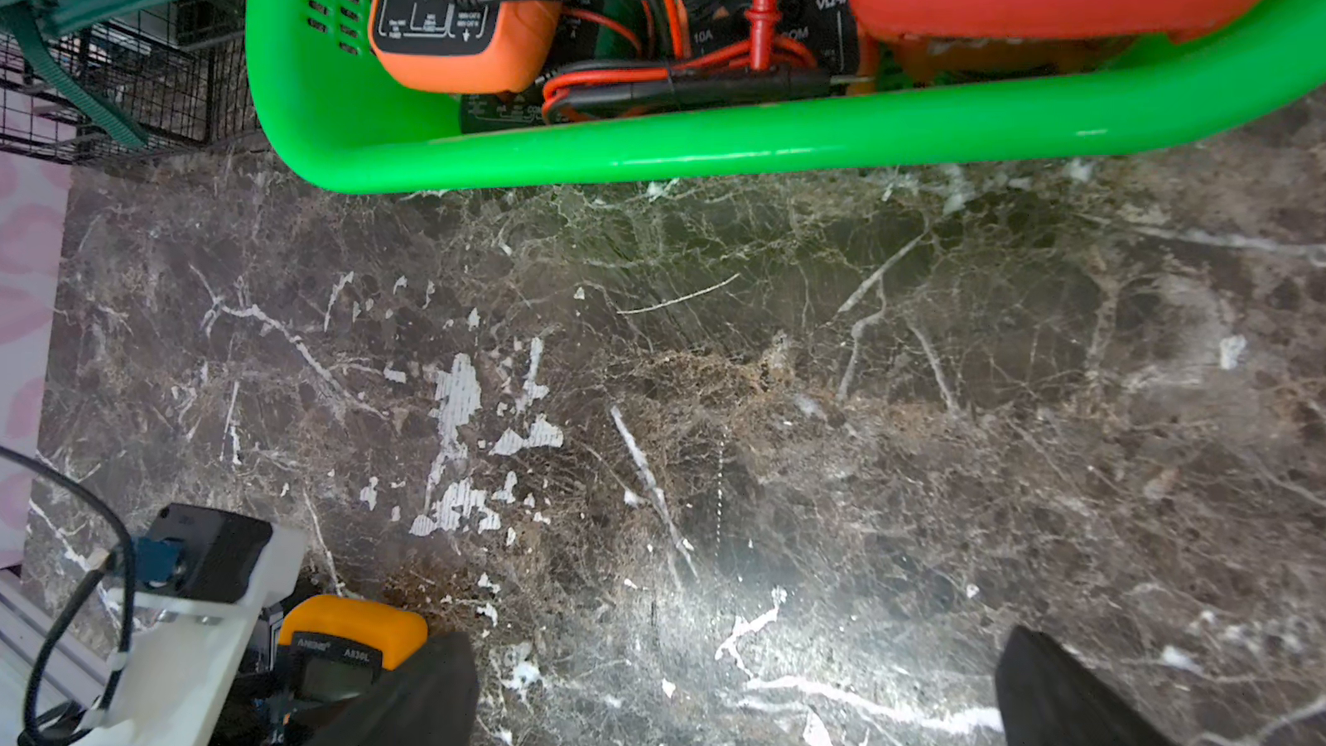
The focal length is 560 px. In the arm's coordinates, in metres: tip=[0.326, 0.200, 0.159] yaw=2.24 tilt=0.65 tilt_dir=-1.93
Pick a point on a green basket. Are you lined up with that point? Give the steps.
Green basket: at (719, 148)
Where the gripper would land if lowered vertically: (864, 510)
Error right in the picture ≈ -0.023 m
Error up in the picture ≈ 0.105 m
Picture right, in the arm's axes = (cos(yaw), sin(yaw)) = (cos(2.24), sin(2.24)) = (-0.620, 0.784)
Picture up, in the arm's axes = (-sin(yaw), cos(yaw)) = (-0.784, -0.620)
Move = error right × picture right + error up × picture up = -0.023 × (-0.620, 0.784) + 0.105 × (-0.784, -0.620) = (-0.068, -0.083) m
Goal = tip + move = (0.326, 0.200) + (-0.068, -0.083) = (0.258, 0.117) m
Length of the move = √((-0.068)² + (-0.083)²) = 0.107 m
Lined up (within 0.02 m)? 0.107 ≥ 0.02, so no
